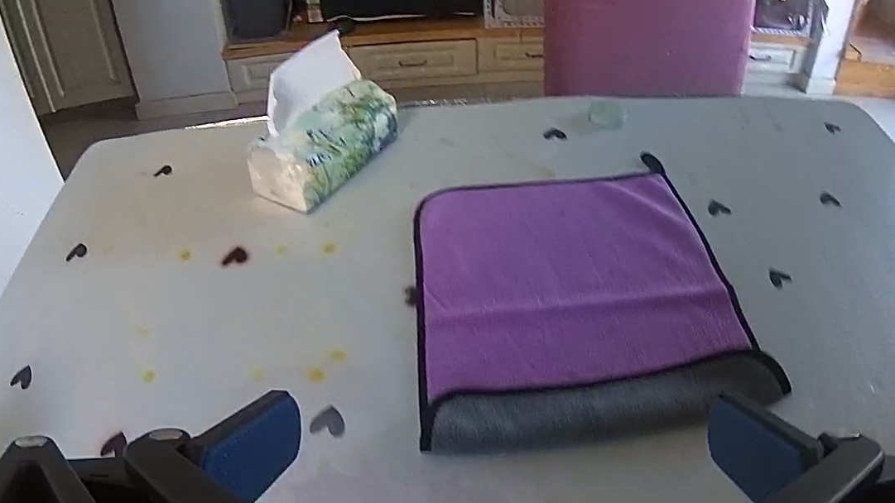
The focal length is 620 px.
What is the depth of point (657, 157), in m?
0.727
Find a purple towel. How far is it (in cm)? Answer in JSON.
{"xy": [554, 285], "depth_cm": 56.5}
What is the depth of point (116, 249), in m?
0.599
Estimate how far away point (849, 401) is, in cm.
47.0
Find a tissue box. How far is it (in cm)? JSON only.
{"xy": [300, 166], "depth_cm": 60.8}
